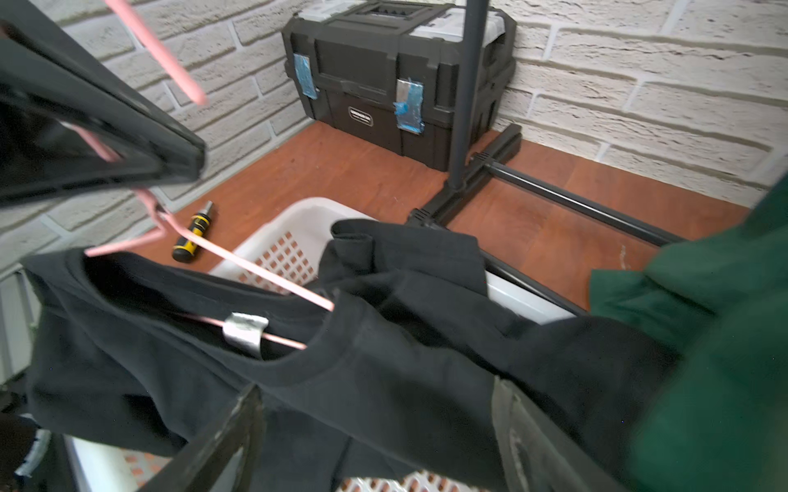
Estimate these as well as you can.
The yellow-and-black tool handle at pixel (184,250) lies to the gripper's left.
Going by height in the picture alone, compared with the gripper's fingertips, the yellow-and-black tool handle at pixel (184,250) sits higher.
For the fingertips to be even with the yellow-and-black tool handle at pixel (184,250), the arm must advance 0.298m.
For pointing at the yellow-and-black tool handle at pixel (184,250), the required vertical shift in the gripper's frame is down.
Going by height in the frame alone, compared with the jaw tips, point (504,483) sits lower.
